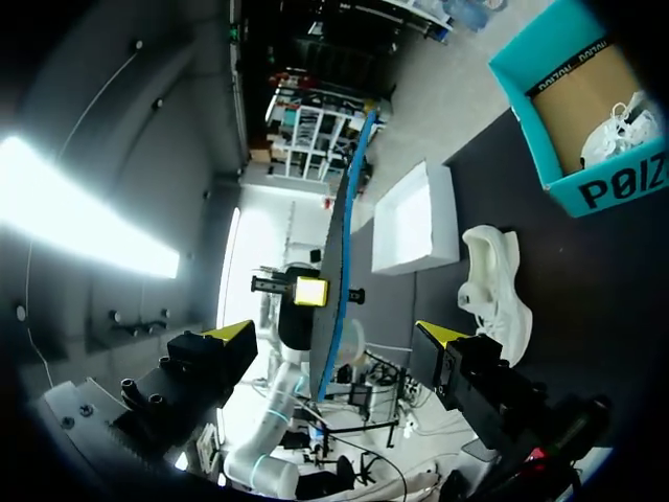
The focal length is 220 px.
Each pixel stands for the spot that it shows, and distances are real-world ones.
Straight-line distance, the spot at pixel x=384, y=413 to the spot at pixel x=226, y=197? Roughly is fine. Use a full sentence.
Measured in 3D, the distance from the spot at pixel x=384, y=413 to the spot at pixel x=226, y=197 is 5.3 m.
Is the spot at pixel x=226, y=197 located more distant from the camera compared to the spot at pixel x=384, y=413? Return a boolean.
True
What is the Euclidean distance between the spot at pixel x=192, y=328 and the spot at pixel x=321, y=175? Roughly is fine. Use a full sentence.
The estimated distance from the spot at pixel x=321, y=175 to the spot at pixel x=192, y=328 is 4.5 m.
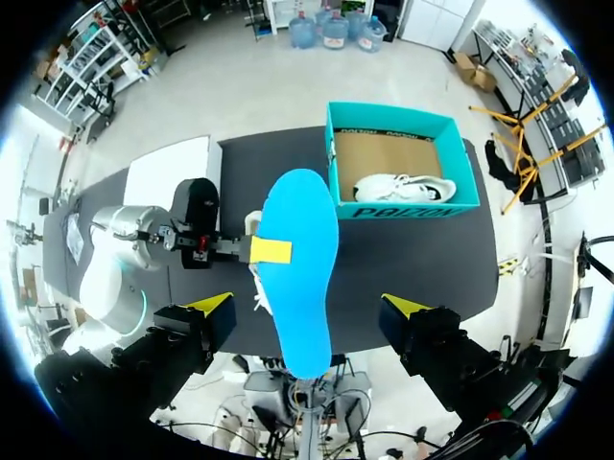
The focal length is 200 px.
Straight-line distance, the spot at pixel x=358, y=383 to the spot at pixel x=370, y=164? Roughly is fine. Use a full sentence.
Measured in 3D, the distance from the spot at pixel x=358, y=383 to the spot at pixel x=370, y=164 is 1.2 m.
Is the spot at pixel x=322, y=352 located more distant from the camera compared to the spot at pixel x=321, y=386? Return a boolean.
False
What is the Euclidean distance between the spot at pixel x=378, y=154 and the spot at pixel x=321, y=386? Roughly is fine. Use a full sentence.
The estimated distance from the spot at pixel x=321, y=386 to the spot at pixel x=378, y=154 is 1.3 m.
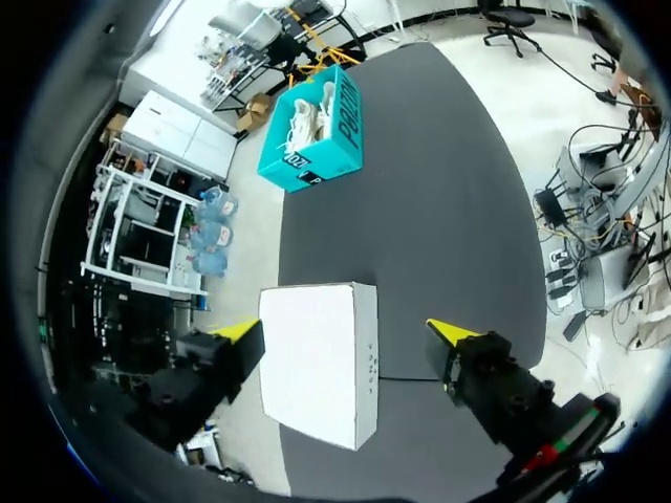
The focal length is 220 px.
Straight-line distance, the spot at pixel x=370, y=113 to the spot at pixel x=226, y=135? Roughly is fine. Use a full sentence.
Measured in 3D, the distance from the spot at pixel x=370, y=113 to the spot at pixel x=226, y=135 is 3.2 m.
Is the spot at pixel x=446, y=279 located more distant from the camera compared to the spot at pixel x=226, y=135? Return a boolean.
False
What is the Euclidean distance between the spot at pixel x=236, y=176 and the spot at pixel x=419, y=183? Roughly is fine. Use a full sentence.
The estimated distance from the spot at pixel x=419, y=183 to the spot at pixel x=236, y=176 is 2.9 m.
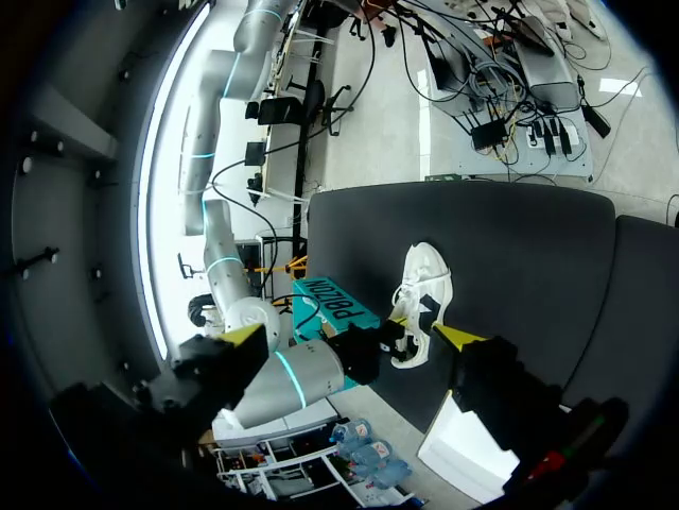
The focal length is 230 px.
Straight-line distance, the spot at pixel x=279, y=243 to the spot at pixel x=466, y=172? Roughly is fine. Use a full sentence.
Measured in 3D, the distance from the spot at pixel x=279, y=243 to the spot at pixel x=466, y=172 is 2.9 m.
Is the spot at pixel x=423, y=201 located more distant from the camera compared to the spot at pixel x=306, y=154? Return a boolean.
False
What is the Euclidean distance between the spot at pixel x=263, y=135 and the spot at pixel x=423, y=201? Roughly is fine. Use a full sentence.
The estimated distance from the spot at pixel x=423, y=201 to the spot at pixel x=263, y=135 is 3.1 m.
